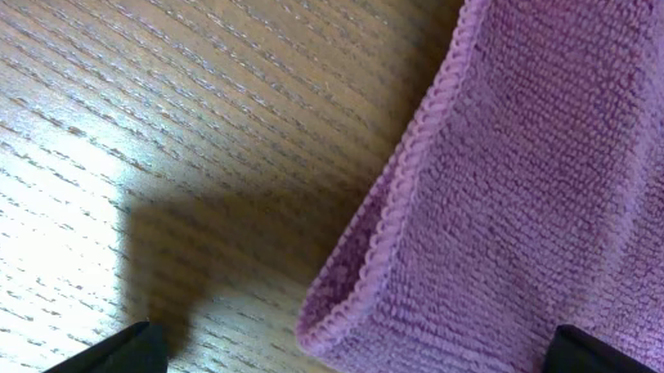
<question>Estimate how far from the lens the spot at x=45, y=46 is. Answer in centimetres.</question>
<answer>8.3 cm, roughly.</answer>
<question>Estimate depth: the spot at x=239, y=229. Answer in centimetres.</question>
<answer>It's roughly 9.5 cm from the lens.</answer>
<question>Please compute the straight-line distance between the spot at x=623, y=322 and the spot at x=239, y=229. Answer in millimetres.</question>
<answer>102 mm</answer>
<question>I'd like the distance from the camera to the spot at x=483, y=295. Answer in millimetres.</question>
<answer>It's 89 mm away.</answer>
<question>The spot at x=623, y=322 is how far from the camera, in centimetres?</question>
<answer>The camera is 10.5 cm from the spot at x=623, y=322.</answer>
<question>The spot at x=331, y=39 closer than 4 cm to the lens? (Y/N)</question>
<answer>N.</answer>
